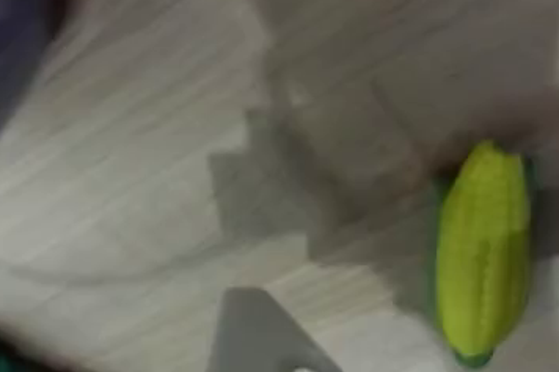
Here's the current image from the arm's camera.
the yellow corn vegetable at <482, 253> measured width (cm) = 3.2
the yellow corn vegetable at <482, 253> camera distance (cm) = 18.6
